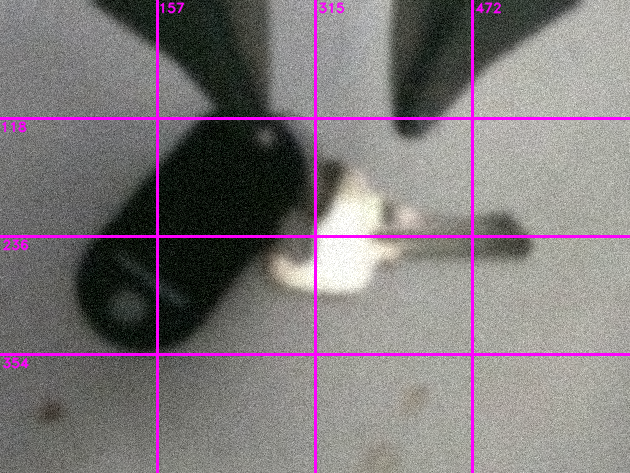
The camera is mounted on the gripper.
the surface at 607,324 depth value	0.175 meters
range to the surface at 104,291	0.146 meters
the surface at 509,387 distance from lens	0.164 meters
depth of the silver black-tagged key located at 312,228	0.161 meters
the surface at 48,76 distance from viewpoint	0.156 meters
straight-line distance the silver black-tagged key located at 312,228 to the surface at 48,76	0.052 meters
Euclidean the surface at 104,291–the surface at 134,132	0.029 meters
